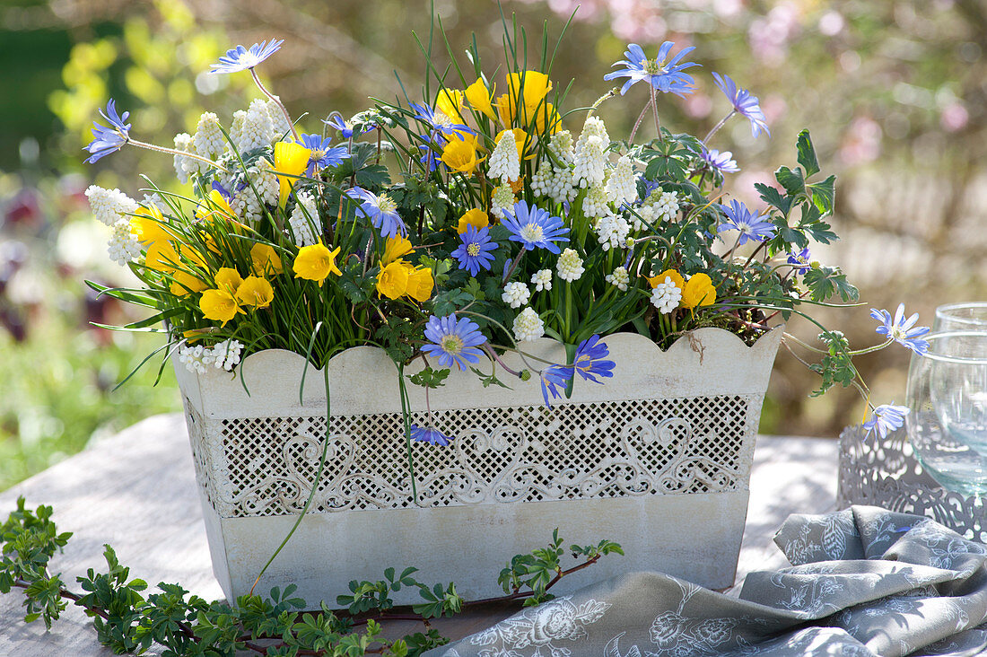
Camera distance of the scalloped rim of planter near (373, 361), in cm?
roughly 83.8 cm

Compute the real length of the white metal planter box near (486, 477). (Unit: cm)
roughly 36.9 cm

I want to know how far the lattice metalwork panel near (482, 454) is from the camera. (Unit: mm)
roughly 873 mm

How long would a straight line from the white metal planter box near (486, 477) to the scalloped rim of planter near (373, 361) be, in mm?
roughly 114 mm

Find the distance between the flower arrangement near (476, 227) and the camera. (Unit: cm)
roughly 83.4 cm

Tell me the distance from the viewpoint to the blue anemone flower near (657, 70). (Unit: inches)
roughly 33.2 in

